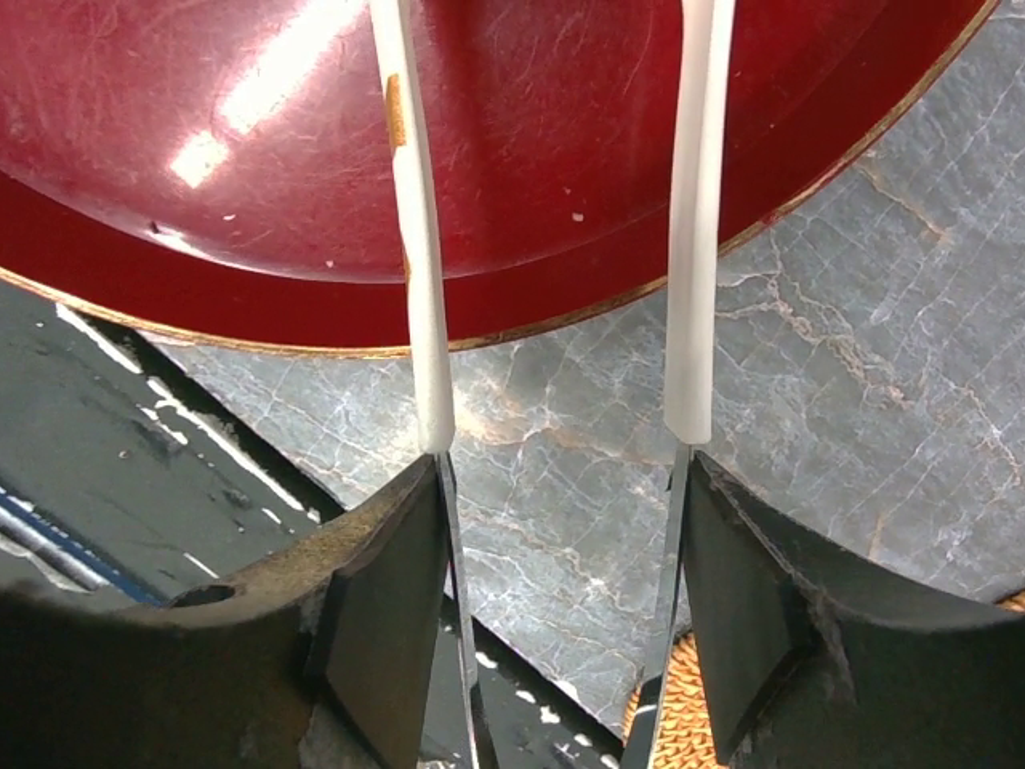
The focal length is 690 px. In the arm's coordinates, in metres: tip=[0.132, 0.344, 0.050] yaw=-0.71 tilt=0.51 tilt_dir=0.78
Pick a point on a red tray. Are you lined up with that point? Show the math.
Red tray: pixel (140, 135)
Going straight down, the gripper lands at: (560, 391)
Error right in the picture ≈ -0.095 m
Error up in the picture ≈ 0.066 m
Picture right, in the arm's axes = (cos(yaw), sin(yaw)) = (cos(-0.71), sin(-0.71)) = (0.758, -0.652)
Picture up, in the arm's axes = (-sin(yaw), cos(yaw)) = (0.652, 0.758)
Move = error right · picture right + error up · picture up = -0.095 · (0.758, -0.652) + 0.066 · (0.652, 0.758) = (-0.029, 0.112) m
Target = tip + move = (0.132, 0.344) + (-0.029, 0.112) = (0.103, 0.456) m
Length of the move = √((-0.029)² + 0.112²) = 0.116 m
Lined up (within 0.02 m)? 0.116 ≥ 0.02, so no
